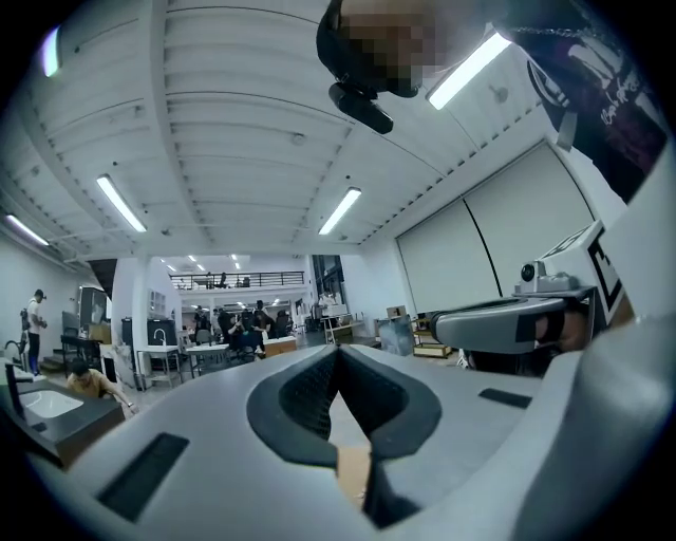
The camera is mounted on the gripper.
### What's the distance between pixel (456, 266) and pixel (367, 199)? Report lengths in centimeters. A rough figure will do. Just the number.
204

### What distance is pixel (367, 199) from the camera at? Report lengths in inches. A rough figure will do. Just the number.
105

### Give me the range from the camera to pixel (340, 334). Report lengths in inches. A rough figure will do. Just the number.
184

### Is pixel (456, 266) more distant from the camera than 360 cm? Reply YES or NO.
NO.

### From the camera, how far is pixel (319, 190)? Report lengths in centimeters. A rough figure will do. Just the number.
222

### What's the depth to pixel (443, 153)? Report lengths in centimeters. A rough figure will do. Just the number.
176

